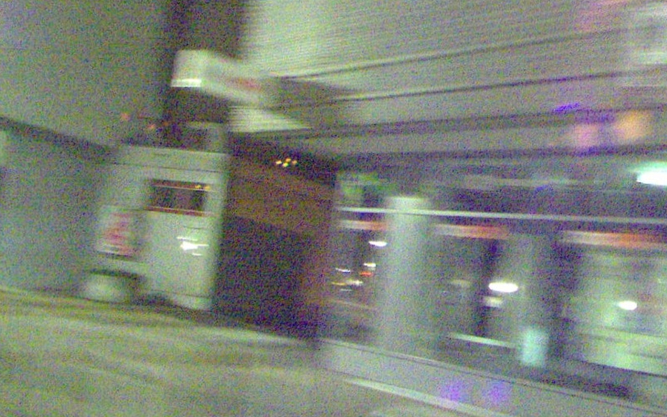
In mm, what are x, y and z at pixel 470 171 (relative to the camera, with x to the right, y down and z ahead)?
(1888, -500, 11259)

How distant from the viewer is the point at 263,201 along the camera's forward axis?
64.4 feet

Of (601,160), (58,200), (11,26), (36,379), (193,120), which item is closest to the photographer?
(36,379)

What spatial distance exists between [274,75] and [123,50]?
1031 cm

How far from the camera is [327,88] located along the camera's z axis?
988 cm

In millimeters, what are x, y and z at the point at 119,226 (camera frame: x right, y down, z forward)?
(-4560, 431, 19488)

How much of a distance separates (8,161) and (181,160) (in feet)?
10.7

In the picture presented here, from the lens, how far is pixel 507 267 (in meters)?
9.91

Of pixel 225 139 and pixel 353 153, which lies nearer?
pixel 353 153

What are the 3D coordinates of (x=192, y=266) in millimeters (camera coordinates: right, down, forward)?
(-2933, 1245, 18670)

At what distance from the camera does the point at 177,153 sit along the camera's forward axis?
19.2 meters

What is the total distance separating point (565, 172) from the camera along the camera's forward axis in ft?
33.1

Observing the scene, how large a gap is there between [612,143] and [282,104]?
4.31 meters

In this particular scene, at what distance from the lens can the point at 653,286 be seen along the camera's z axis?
8.30 m

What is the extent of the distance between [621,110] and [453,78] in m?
2.10

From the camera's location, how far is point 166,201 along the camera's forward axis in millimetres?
19643

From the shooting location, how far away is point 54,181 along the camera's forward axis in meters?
19.2

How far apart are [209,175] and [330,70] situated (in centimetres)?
930

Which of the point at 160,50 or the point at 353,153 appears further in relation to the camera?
the point at 160,50

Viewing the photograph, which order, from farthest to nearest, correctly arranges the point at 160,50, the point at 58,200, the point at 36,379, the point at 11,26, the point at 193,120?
the point at 193,120 → the point at 160,50 → the point at 58,200 → the point at 11,26 → the point at 36,379

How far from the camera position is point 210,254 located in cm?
1844

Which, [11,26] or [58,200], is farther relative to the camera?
[58,200]

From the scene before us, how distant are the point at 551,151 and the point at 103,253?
13.0 m
